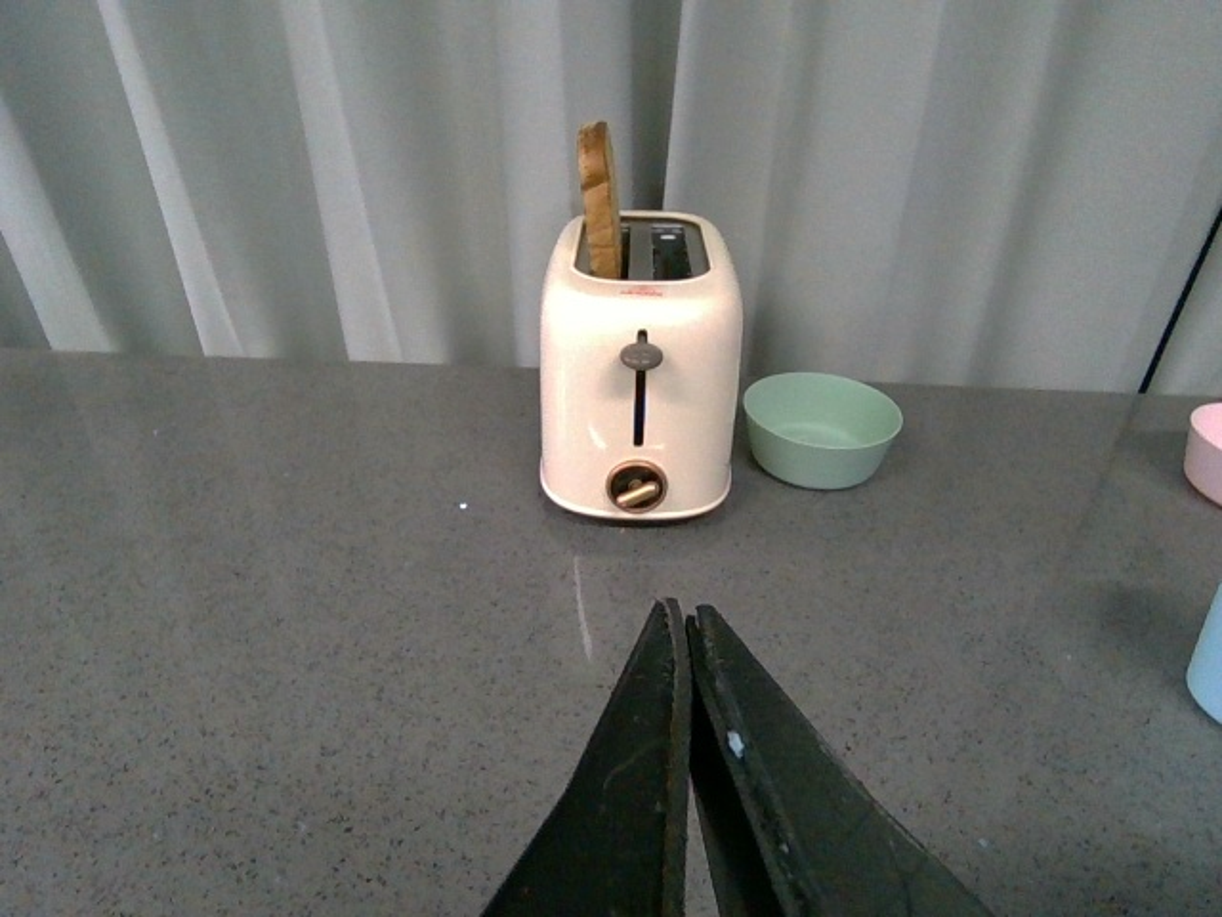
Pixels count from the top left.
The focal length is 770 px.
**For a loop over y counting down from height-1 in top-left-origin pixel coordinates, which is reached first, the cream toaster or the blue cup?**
the blue cup

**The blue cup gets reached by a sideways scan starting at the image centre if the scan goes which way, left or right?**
right

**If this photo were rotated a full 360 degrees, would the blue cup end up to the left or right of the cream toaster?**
right

